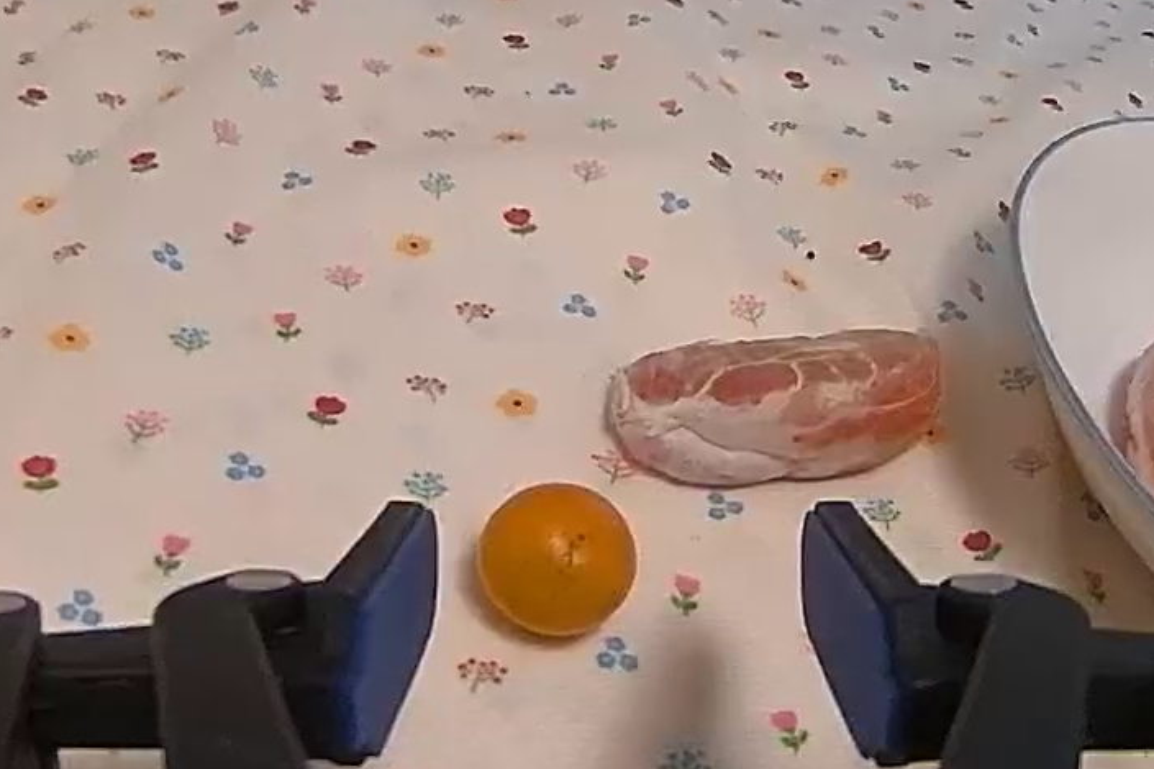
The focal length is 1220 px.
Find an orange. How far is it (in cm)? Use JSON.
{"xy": [559, 553], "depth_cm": 18.7}
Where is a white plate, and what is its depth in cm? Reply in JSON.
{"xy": [1143, 228], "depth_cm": 29.5}
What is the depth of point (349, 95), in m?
0.31
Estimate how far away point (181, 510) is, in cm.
19.7
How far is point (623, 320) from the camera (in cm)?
26.2
